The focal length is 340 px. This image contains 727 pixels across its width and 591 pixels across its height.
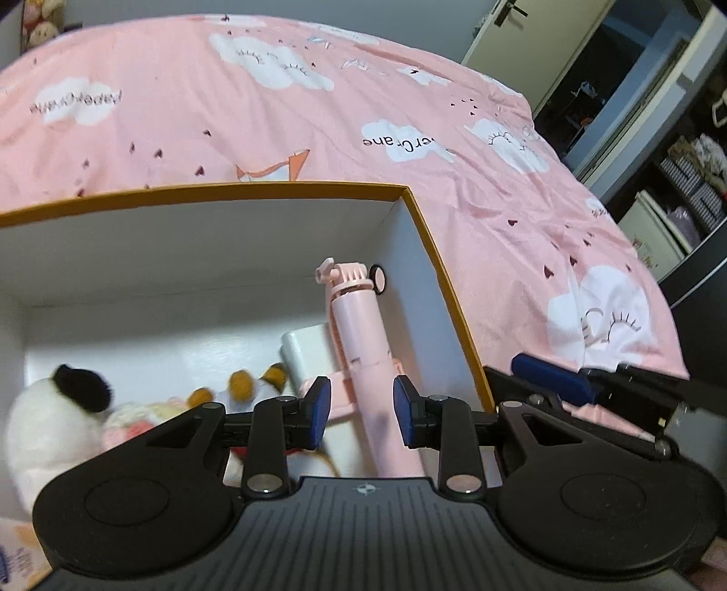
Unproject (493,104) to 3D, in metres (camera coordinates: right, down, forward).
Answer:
(0.396, -0.620, 0.869)

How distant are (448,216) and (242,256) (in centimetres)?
21.3

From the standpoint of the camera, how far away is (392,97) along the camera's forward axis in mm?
598

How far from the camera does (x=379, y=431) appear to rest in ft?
0.623

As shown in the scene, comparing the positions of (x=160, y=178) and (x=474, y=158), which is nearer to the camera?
(x=160, y=178)

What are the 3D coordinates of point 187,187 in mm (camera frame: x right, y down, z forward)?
(-90, -59, 148)

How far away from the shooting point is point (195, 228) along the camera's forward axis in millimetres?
182

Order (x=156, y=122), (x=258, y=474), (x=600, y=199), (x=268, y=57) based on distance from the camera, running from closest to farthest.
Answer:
(x=258, y=474)
(x=156, y=122)
(x=268, y=57)
(x=600, y=199)

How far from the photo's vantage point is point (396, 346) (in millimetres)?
240

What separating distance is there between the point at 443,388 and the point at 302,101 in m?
0.458

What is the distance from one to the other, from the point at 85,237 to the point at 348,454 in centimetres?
21.3

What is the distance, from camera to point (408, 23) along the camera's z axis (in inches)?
55.04

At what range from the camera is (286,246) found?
0.232m

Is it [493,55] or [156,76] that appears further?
[493,55]

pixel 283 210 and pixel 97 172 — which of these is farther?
pixel 97 172

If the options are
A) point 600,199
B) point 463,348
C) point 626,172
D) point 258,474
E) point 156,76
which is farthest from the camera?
point 600,199

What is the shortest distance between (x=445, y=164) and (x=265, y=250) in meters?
0.324

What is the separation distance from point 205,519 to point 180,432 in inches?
1.55

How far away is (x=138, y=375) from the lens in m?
0.195

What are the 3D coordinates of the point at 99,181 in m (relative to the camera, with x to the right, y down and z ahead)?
(-0.280, -0.129, 0.258)

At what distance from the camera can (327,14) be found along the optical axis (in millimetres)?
1281

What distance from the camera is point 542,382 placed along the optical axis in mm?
163

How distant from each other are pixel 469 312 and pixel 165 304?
0.808 feet
